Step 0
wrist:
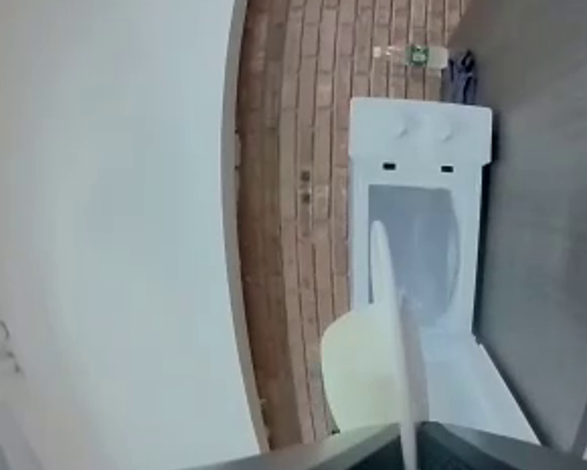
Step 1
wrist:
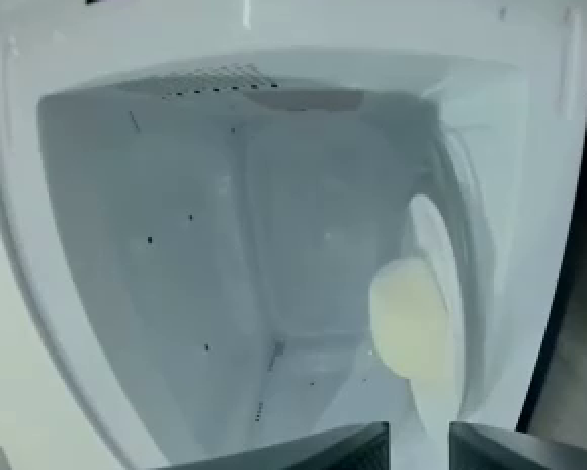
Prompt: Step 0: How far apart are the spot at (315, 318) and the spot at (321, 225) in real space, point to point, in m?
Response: 0.339

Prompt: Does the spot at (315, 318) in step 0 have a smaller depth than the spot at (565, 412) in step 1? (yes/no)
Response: no

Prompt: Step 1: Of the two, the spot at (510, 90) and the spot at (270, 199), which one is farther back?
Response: spot at (270, 199)

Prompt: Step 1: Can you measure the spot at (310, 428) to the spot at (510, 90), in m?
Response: 0.353

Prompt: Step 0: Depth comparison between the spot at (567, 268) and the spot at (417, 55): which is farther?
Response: spot at (417, 55)

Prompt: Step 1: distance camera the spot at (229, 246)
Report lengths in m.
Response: 0.361

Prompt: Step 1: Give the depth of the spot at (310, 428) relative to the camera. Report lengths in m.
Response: 0.308

